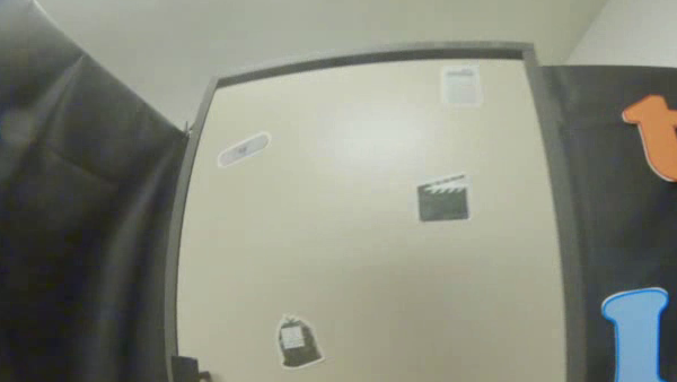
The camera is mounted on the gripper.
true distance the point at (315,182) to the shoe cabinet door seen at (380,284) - 123 mm
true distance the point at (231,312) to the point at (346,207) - 151 mm
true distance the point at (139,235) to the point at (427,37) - 1704 mm
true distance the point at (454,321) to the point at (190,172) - 322 mm
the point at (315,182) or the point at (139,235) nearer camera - the point at (315,182)
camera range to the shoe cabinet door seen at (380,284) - 286 mm
